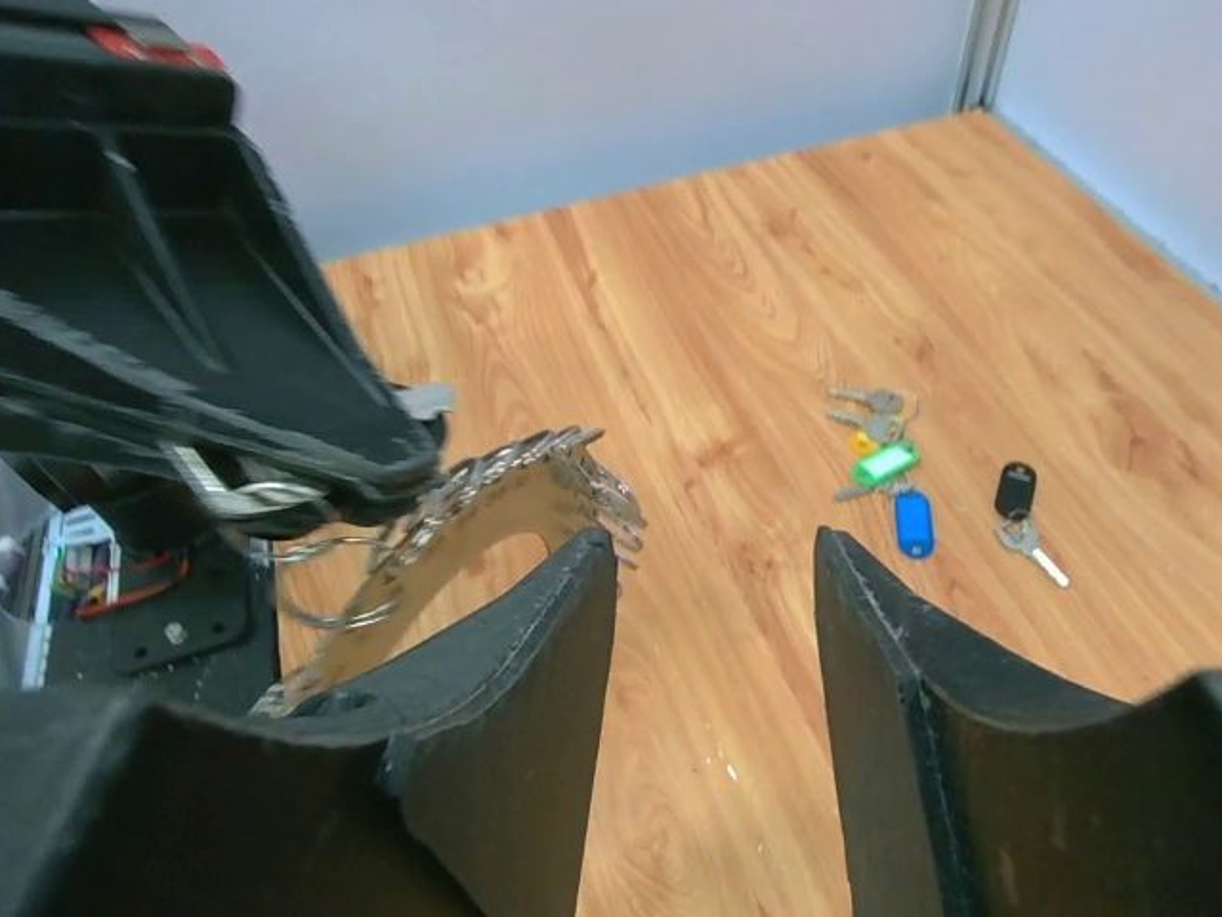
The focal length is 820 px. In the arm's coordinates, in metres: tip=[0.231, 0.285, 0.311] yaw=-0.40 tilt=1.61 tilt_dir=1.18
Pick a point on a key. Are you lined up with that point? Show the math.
Key: pixel (1016, 533)
Spot straight below the gripper: below the picture
Gap right in the picture ≈ 0.189 m
Gap up in the picture ≈ 0.215 m
Picture right, in the arm's axes = (cos(yaw), sin(yaw)) = (cos(-0.40), sin(-0.40)) = (0.921, -0.389)
Picture up, in the arm's axes = (-sin(yaw), cos(yaw)) = (0.389, 0.921)
Move = gap right × picture right + gap up × picture up = 0.189 × (0.921, -0.389) + 0.215 × (0.389, 0.921) = (0.258, 0.124) m
New position = tip + move = (0.231, 0.285) + (0.258, 0.124) = (0.489, 0.409) m
Length of the move = √(0.258² + 0.124²) = 0.286 m
Lined up (within 0.02 m)? 0.286 ≥ 0.02, so no
